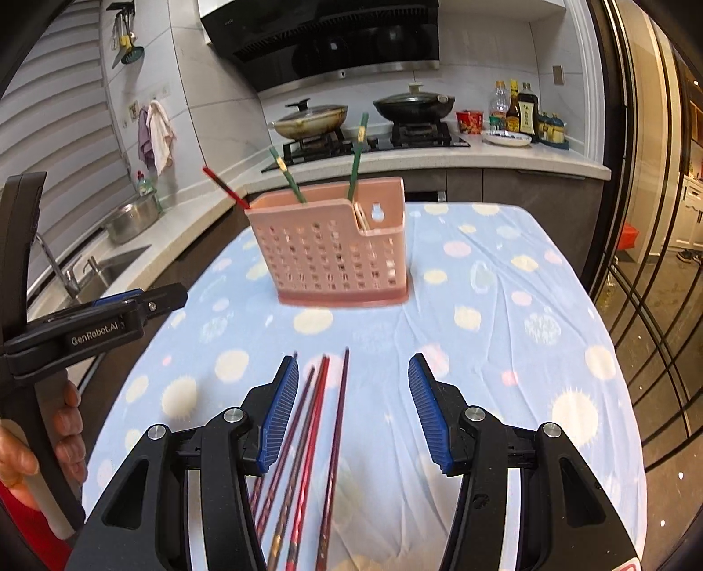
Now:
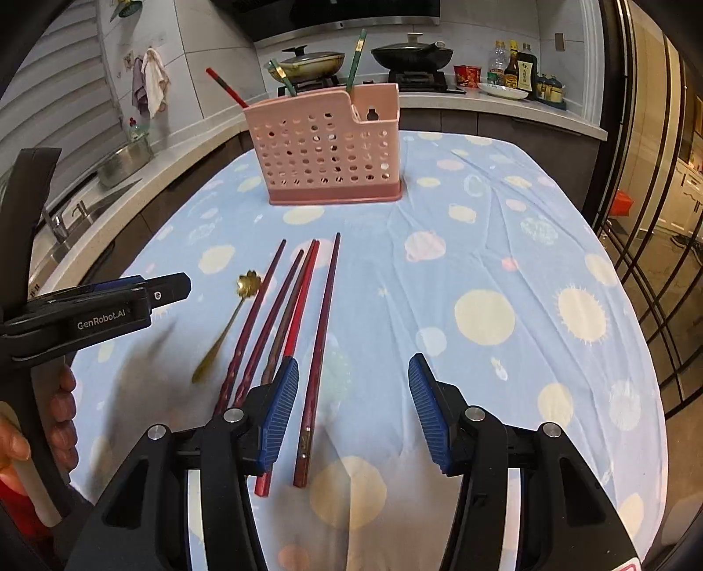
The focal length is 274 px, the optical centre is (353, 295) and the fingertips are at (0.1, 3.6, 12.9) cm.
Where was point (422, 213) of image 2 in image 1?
[428, 320]
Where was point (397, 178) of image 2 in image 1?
[404, 280]
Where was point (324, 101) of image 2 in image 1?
[327, 210]
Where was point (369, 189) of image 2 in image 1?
[376, 295]
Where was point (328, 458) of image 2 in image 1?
[341, 556]
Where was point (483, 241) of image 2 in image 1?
[486, 353]
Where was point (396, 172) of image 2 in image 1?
[403, 275]
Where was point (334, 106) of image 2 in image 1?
[338, 216]
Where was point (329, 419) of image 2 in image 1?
[342, 528]
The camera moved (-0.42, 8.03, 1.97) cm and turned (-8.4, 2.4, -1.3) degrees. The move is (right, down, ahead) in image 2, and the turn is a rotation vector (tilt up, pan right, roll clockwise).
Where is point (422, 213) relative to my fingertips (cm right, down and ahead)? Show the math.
Match in image 1: (428, 320)
Lens distortion: too large to triangulate
Depth: about 29.7 cm
Right of the camera: about 8.0 cm
Down from the camera: about -9.4 cm
From the fingertips = (right, down, depth) - fingertips = (8.0, -9.4, 29.7) - (0.1, 3.6, 12.9) = (7.9, -13.0, 16.8) cm
Between the fingers? no
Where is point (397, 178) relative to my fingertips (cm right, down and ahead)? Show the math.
Match in image 1: (404, 280)
Lens distortion: too large to triangulate
Depth: about 31.0 cm
Right of the camera: about 5.4 cm
Down from the camera: about -14.4 cm
From the fingertips = (right, down, depth) - fingertips = (5.4, -14.4, 31.0) - (0.1, 3.6, 12.9) = (5.3, -18.0, 18.1) cm
Between the fingers? no
